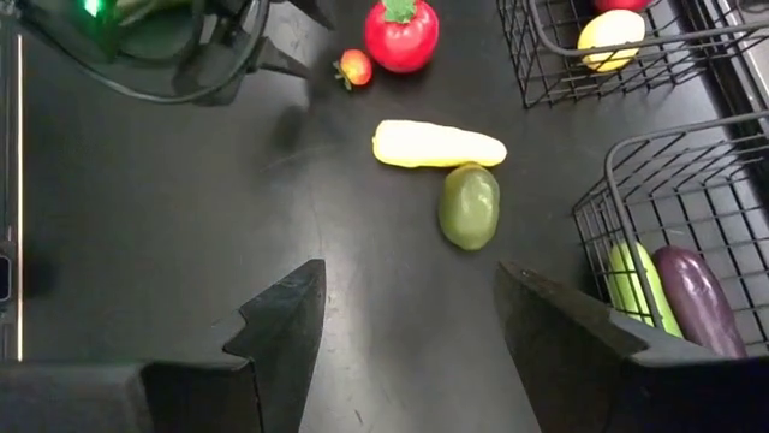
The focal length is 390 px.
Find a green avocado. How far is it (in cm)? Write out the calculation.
Position in the image: (469, 206)
Edge pixels: (469, 164), (469, 249)
Apparent size = 249 − 164 = 85 px
True size ≈ 7.4 cm
Distance from the camera = focal length × true size ÷ apparent size = 390 × 7.4 ÷ 85 = 34.0 cm
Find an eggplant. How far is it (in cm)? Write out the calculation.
Position in the image: (695, 295)
Edge pixels: (675, 315), (722, 293)
Apparent size = √((722 − 675)² + (315 − 293)²) = 52 px
True size ≈ 3.9 cm
Distance from the camera = focal length × true size ÷ apparent size = 390 × 3.9 ÷ 52 = 29.2 cm
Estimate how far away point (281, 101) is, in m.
0.41
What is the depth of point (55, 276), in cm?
37.5
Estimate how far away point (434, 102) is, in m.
0.40
